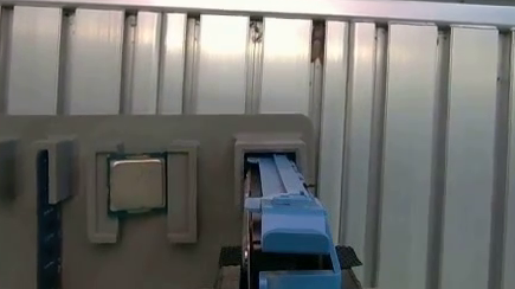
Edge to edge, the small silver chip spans 3 centimetres.
